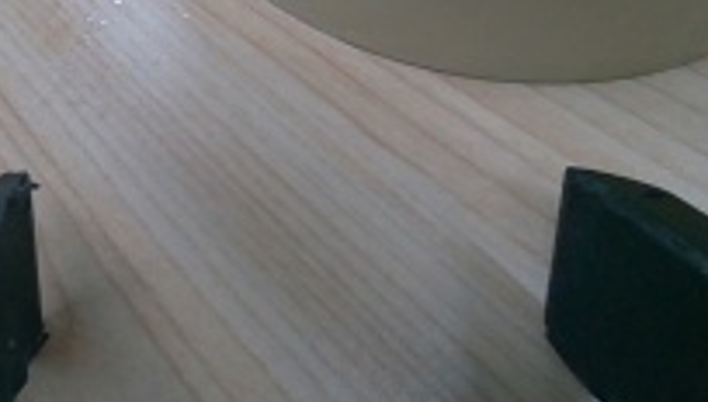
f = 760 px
what is distance of the point at x=53, y=220 to the camera
A: 0.107 m
B: 0.055 m
A
Between the point at x=456, y=105 and the point at x=53, y=220, what's the distance?
A: 0.031 m
B: 0.066 m
C: 0.142 m
D: 0.304 m
B
The point at x=456, y=105: more than 0.06 m from the lens or not?
A: No
B: Yes
B
Tell me which of the point at x=692, y=220 and the point at x=248, y=192 is more distant from the lens.
A: the point at x=692, y=220
B: the point at x=248, y=192
B
More than 0.04 m between the camera and the point at x=622, y=320?
A: No
B: Yes
B
what is distance of the point at x=157, y=251 to the camera
A: 0.107 m
B: 0.024 m
C: 0.051 m
D: 0.224 m
A
the camera and the point at x=137, y=98 less than 0.051 m apart?
A: Yes
B: No
B
Give an estimate of the distance between the point at x=248, y=192 and the point at x=137, y=98. In m, please.
0.025 m
